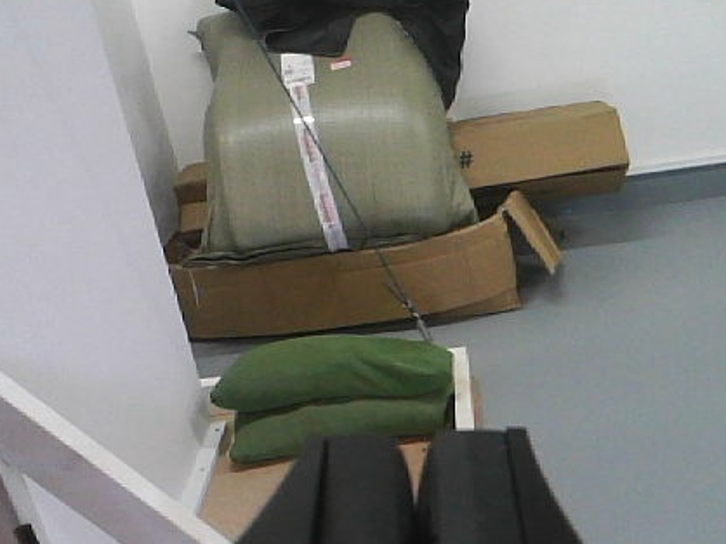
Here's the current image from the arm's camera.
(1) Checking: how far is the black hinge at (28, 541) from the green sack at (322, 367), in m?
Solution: 0.661 m
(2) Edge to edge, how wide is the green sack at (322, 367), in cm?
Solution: 12.4 cm
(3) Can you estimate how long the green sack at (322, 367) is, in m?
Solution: 0.449 m
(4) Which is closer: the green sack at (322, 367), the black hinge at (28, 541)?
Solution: the black hinge
